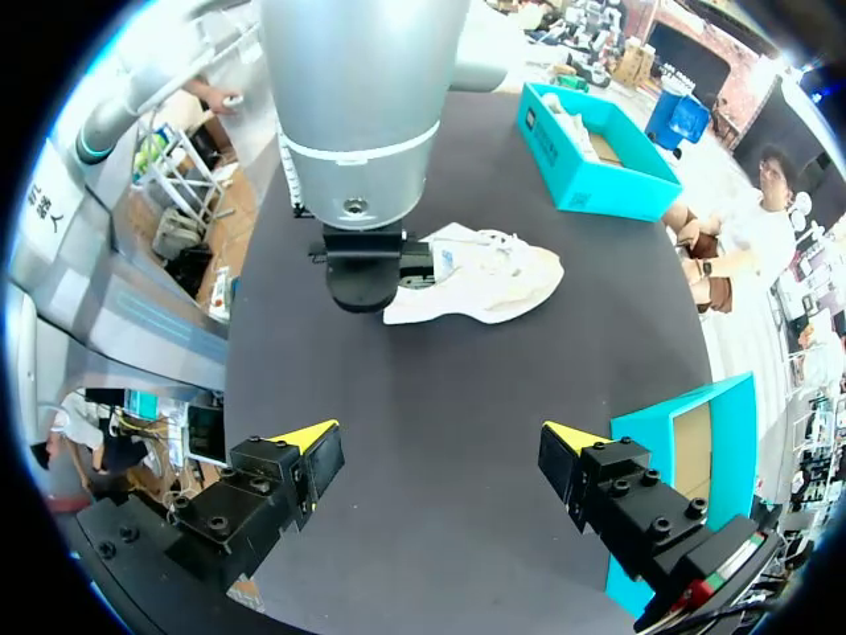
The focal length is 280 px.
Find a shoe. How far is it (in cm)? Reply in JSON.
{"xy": [492, 277], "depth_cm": 34.9}
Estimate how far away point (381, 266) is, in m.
0.244
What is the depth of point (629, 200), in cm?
44.6
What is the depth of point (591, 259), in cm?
46.3
